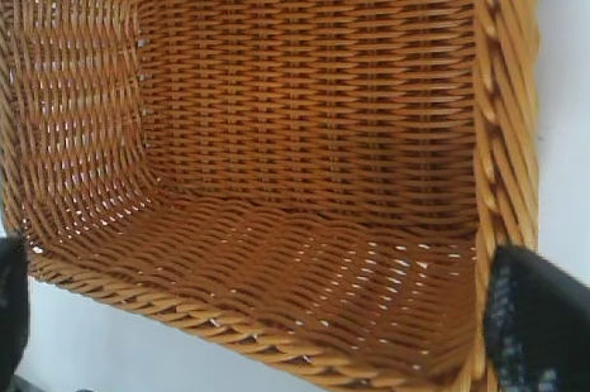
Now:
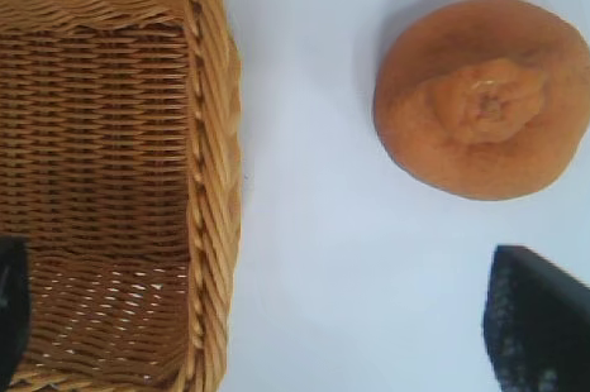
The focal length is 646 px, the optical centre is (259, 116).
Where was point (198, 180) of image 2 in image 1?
[490, 119]
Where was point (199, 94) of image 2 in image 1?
[492, 3]
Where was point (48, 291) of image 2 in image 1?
[301, 255]
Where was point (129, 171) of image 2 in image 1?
[388, 127]
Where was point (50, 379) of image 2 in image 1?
[303, 350]
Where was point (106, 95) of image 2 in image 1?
[361, 40]
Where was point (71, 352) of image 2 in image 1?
[326, 324]
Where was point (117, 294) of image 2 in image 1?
[375, 267]
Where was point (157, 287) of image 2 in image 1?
[423, 265]
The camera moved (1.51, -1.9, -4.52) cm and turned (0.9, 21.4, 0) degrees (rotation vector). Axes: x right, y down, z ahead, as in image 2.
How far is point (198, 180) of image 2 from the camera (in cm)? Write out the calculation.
Same point in image 1: (490, 119)
Lens distortion: small
Without the rotation = (490, 119) rotated by (-0.9, -21.4, 0) degrees = (240, 129)
Disparity in y = 129 - 180 = -51 px
Pixels from centre = 129 - 116 = 13 px
Depth = (focal length * move down - pixels from centre * move ahead) / disparity = (646 * (-1.9) - 13 * (-4.52)) / (-51) = (-1227.4 - (-58.76)) / (-51) = -1168.64 / (-51) = 22.9 cm
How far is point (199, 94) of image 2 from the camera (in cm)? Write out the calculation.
Same point in image 1: (492, 3)
Lens distortion: small
Without the rotation = (492, 3) rotated by (-0.9, -21.4, 0) degrees = (241, 20)
Disparity in y = 20 - 94 = -74 px
Pixels from centre = 20 - 116 = -96 px
Depth = (focal length * move down - pixels from centre * move ahead) / disparity = (646 * (-1.9) - (-96) * (-4.52)) / (-74) = (-1227.4 - 433.92) / (-74) = -1661.32 / (-74) = 22.5 cm
